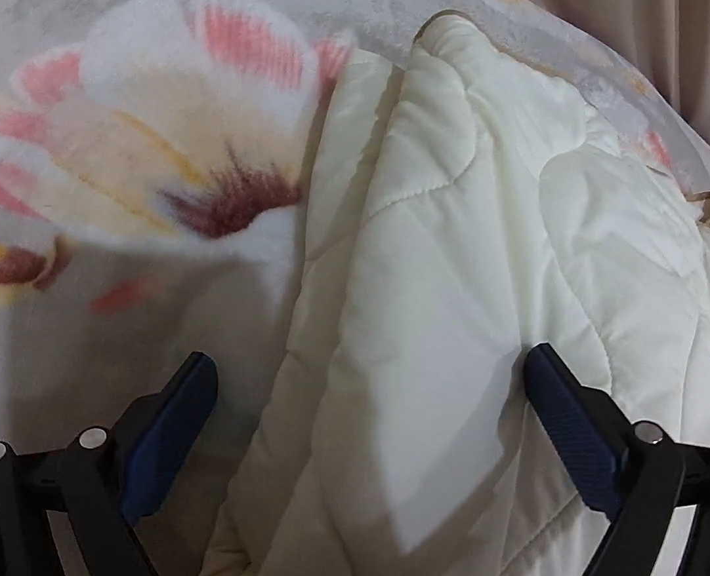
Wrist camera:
Question: Am I right that the surface at (x=126, y=19) is closer to the camera than the cream quilted cover seen at (x=474, y=231), or not?
A) Yes
B) No
Answer: B)

Question: Quick check: how far is the grey floral blanket seen at (x=139, y=126) from the cream quilted cover seen at (x=474, y=231)?
A) 5.3 inches
B) 9.3 inches
Answer: A)

Question: Need depth of the surface at (x=571, y=224) from the camera.
A) 5.4 inches
B) 2.8 inches
Answer: A)

Question: please estimate depth for the surface at (x=443, y=346)
A) 7.5 inches
B) 4.1 inches
Answer: B)

Question: Could you estimate how far the grey floral blanket seen at (x=139, y=126) is from the camera?
A) 5.5 inches
B) 2.8 inches
C) 22.2 inches
D) 11.1 inches
Answer: A)

Question: The surface at (x=229, y=135) vs the surface at (x=622, y=394), which is nearer the lens?
A) the surface at (x=622, y=394)
B) the surface at (x=229, y=135)
Answer: A)

